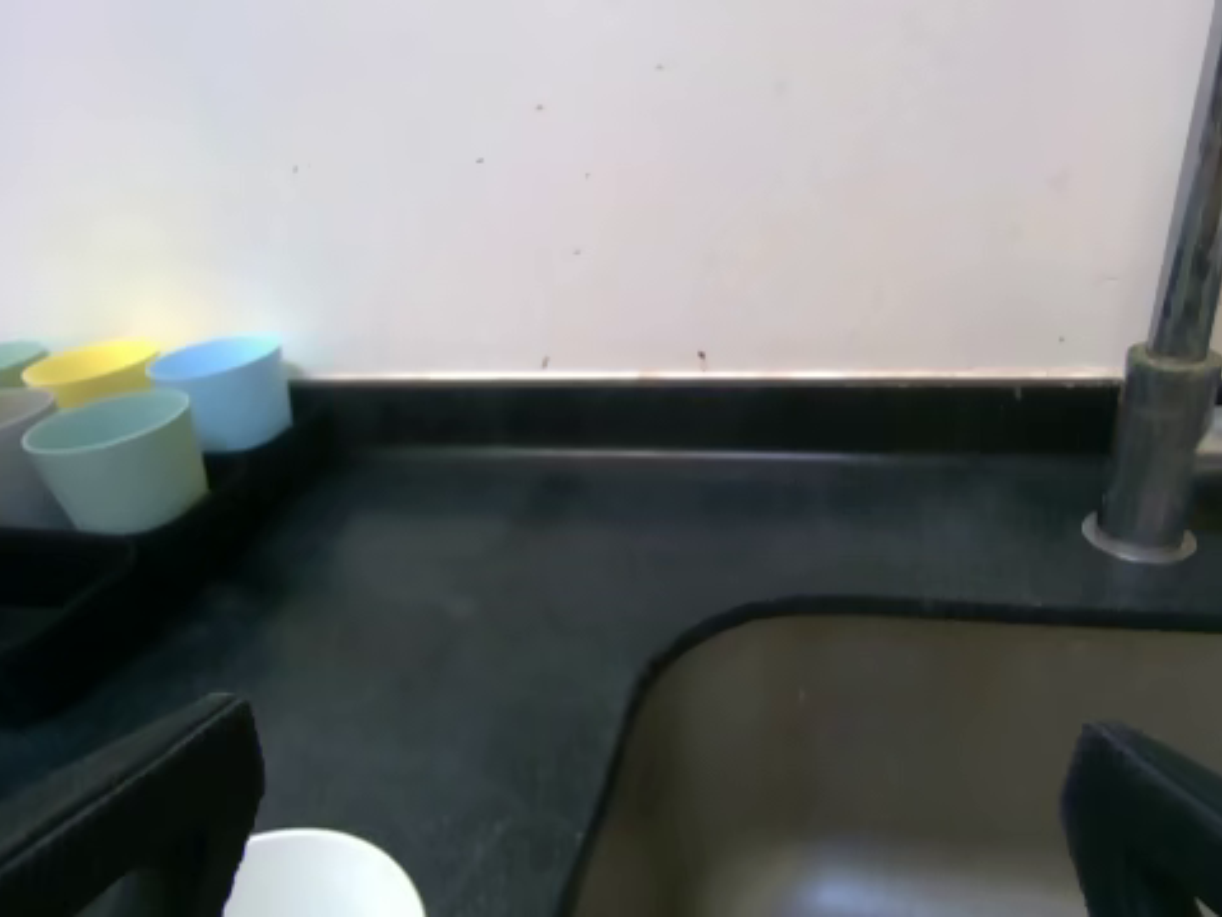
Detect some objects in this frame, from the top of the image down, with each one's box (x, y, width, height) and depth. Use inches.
1. blue cup: [148, 336, 142, 117], 19.0 in
2. yellow cup: [23, 339, 135, 71], 20.2 in
3. light green cup: [23, 390, 183, 145], 15.7 in

